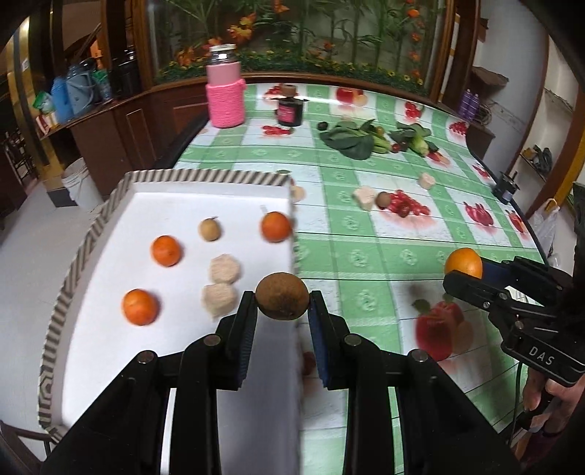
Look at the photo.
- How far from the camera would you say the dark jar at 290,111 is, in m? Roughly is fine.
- 0.42 m.
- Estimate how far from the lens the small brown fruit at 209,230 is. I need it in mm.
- 223 mm.
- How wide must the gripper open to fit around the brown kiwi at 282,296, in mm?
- 28 mm.
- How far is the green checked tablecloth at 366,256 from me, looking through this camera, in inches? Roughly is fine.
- 9 in.
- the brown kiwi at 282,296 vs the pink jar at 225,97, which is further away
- The pink jar.
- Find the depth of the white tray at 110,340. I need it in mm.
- 150 mm.
